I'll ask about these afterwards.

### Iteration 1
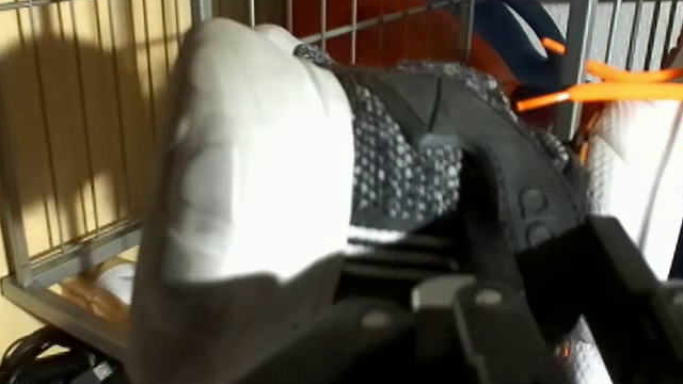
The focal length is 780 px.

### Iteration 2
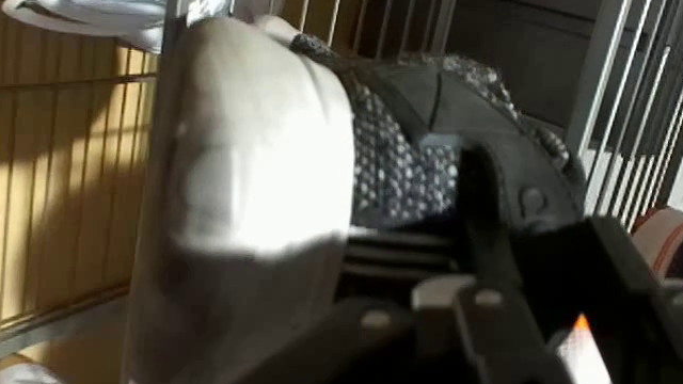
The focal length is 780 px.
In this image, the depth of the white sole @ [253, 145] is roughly 152 millimetres.
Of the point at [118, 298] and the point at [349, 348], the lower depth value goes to the point at [349, 348].
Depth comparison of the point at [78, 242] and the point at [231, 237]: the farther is the point at [78, 242].
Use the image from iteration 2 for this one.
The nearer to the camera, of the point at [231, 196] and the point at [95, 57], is the point at [231, 196].
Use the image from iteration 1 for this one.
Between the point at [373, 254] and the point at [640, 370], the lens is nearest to the point at [640, 370].
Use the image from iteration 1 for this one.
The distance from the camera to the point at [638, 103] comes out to 303 millimetres.
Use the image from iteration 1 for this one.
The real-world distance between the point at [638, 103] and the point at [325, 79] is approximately 183 millimetres.
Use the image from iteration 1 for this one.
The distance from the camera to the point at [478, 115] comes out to 167 millimetres.
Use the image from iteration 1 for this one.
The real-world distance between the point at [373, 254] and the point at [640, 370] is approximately 59 millimetres.
